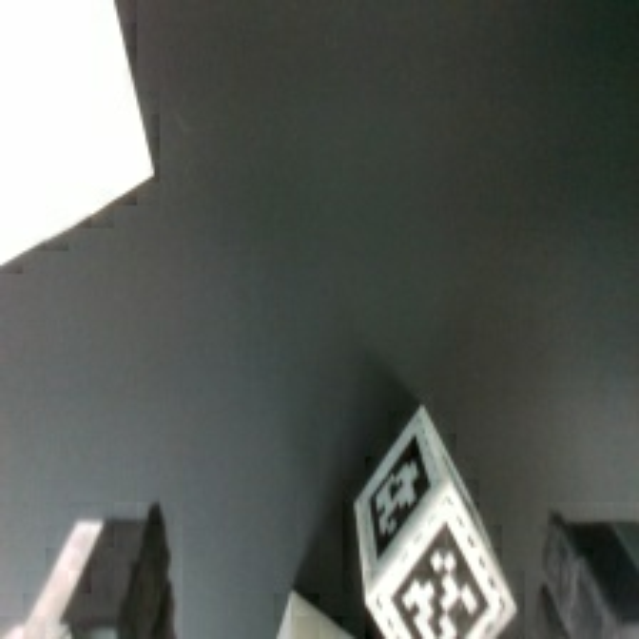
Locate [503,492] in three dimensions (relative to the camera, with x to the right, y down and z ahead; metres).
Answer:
(0.062, 0.035, 0.157)

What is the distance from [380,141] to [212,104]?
51 millimetres

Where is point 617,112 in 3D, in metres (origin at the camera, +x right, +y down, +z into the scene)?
(0.092, -0.035, 0.141)

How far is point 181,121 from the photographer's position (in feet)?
0.45

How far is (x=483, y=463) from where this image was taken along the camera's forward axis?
155mm

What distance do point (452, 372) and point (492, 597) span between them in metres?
0.04

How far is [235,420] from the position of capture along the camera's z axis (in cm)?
14.9

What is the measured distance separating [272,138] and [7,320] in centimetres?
9.0

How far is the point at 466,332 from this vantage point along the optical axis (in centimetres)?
14.9

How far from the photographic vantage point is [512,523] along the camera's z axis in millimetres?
159

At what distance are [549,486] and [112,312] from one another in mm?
150

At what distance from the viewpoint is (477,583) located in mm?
126

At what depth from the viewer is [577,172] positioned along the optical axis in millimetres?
143

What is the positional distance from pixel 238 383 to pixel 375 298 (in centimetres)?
4.7

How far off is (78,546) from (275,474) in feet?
0.27

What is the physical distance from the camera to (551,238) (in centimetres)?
14.5

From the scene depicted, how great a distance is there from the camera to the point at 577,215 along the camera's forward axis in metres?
0.14

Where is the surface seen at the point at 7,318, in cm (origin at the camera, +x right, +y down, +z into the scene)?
(-10.0, 0.1, 14.2)
